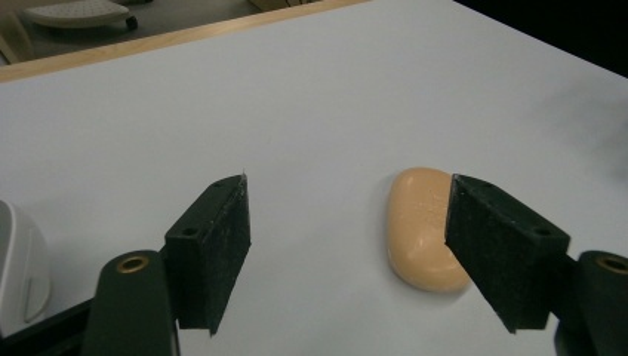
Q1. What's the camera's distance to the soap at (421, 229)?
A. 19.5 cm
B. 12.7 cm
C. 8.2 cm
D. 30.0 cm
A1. A

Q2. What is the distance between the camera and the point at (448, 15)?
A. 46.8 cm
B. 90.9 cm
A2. A

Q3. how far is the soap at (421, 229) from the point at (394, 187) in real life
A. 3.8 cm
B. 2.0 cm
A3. A

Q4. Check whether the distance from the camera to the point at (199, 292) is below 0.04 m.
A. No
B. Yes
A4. A

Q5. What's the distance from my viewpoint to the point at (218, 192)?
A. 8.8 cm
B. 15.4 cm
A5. A

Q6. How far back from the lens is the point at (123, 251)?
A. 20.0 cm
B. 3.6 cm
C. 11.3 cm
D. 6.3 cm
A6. A

